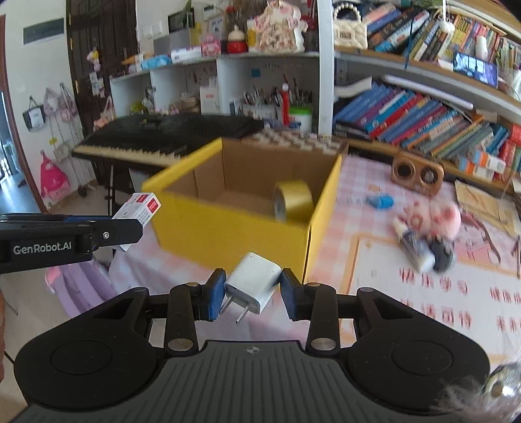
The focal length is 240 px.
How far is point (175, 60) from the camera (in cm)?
85.6
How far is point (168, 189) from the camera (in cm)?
36.5
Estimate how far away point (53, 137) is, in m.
1.674
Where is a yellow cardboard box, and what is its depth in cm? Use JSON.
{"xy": [214, 216], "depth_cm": 27.8}
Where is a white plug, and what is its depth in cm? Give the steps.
Pixel: (250, 287)
Endpoints: (229, 277), (268, 301)
Size in the image = √((268 - 229)² + (301 - 277)²) = 46 px
True size ≈ 2.6 cm
Depth = focal length × true size / size in the image = 240 × 2.6 / 46 = 13.6 cm
